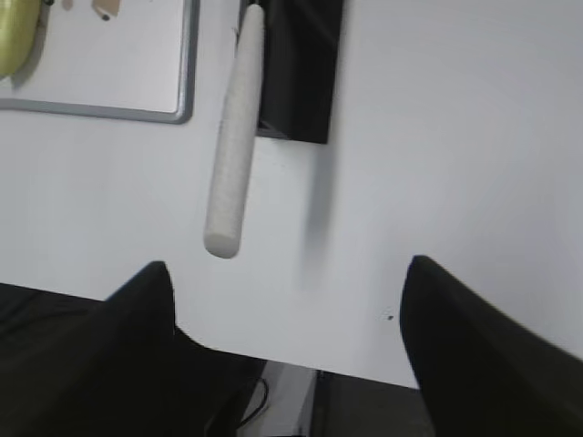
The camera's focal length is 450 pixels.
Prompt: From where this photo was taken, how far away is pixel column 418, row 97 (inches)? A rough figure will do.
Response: 14 in

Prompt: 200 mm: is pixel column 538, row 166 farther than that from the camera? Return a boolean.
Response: true

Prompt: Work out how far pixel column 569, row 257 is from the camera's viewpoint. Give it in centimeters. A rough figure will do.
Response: 34 cm

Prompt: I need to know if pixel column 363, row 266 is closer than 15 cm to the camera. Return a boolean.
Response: false

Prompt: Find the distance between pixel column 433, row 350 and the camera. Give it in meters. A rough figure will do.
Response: 0.10 m

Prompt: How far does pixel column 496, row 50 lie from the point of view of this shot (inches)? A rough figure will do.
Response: 13 in

